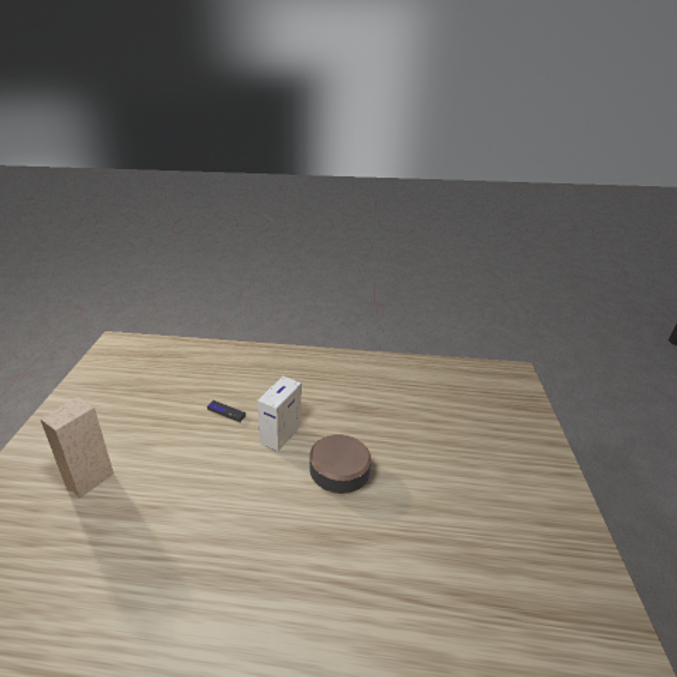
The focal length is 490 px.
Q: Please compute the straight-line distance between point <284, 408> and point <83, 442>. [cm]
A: 26.8
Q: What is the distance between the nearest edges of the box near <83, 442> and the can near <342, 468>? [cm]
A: 27.6
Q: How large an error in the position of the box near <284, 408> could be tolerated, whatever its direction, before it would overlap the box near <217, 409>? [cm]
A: 5.3
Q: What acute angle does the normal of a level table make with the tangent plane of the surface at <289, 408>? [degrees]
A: 0
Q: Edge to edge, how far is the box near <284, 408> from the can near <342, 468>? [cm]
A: 5.2
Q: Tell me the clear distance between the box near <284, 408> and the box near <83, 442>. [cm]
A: 21.1
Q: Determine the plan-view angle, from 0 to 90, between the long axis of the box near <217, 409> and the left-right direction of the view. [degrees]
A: 25
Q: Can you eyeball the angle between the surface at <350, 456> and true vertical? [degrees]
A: 90
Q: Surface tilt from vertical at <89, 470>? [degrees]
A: 0
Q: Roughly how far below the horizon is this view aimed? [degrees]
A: 33
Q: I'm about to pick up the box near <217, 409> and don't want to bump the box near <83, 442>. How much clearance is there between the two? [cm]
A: 17.5
